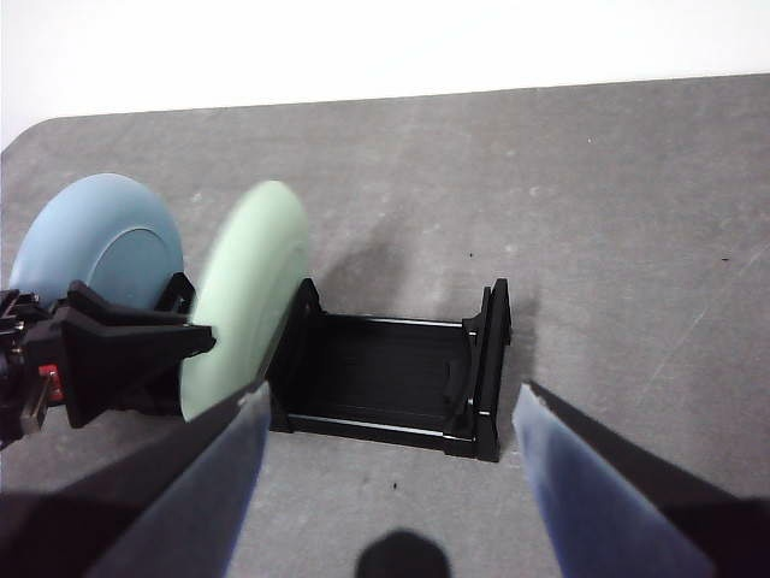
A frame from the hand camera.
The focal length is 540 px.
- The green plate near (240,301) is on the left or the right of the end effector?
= left
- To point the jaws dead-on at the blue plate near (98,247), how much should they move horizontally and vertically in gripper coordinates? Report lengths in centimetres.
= left 21.2, down 4.2
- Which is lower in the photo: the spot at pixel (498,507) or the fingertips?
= the spot at pixel (498,507)
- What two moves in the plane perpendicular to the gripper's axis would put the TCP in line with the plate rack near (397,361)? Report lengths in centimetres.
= right 0.3, down 16.2
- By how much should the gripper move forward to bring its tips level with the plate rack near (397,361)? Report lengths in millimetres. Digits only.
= 307
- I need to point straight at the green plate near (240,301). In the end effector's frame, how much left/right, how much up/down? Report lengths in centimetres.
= left 9.3, down 5.4
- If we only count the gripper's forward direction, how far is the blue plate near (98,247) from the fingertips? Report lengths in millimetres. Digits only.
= 259
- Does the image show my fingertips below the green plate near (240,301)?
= yes
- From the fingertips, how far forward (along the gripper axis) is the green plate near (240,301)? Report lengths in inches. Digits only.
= 7.4
